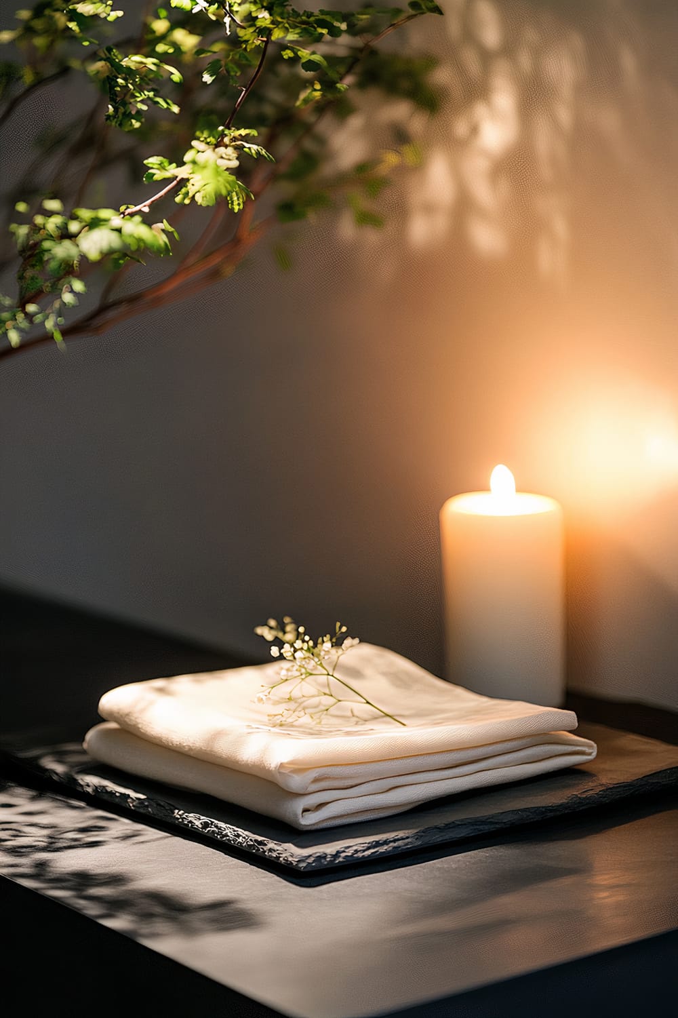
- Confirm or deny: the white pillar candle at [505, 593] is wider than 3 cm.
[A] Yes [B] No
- [A] Yes
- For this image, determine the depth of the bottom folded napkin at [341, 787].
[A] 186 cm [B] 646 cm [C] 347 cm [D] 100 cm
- [D] 100 cm
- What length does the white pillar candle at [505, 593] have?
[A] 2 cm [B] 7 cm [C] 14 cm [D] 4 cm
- [C] 14 cm
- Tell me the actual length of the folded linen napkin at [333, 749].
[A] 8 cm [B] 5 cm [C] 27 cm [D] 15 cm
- [C] 27 cm
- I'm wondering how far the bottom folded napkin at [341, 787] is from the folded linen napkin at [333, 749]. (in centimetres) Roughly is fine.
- 2 cm.
